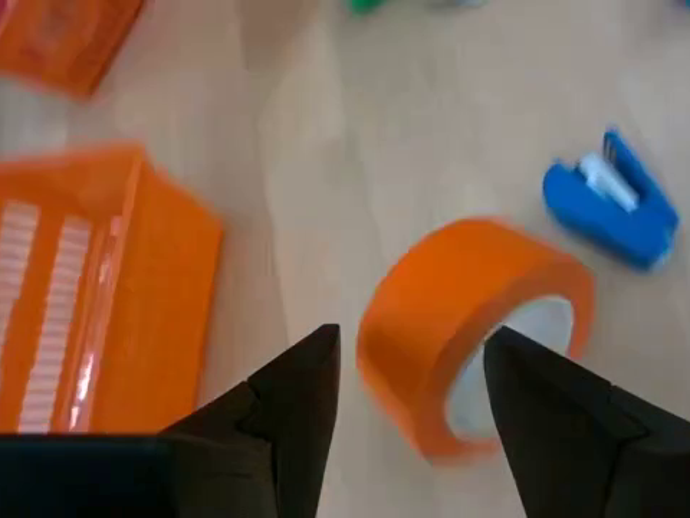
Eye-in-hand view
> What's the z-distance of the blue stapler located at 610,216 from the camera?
12.5 centimetres
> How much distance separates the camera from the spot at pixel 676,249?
12.9 centimetres
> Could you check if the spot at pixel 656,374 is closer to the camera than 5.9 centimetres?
no
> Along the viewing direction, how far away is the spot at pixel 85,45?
27.2 centimetres
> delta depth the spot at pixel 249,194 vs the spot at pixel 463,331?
11.6 centimetres
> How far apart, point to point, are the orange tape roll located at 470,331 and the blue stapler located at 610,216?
5.9 centimetres
